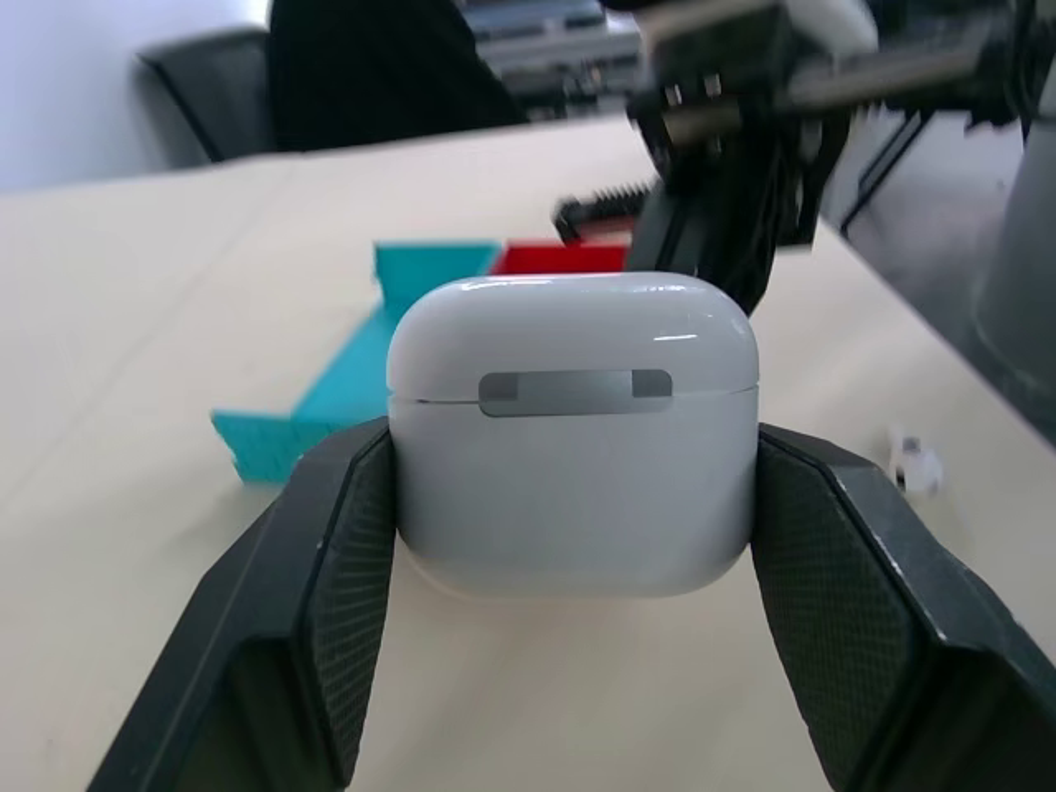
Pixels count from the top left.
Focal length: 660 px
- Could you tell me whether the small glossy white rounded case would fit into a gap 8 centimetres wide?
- yes
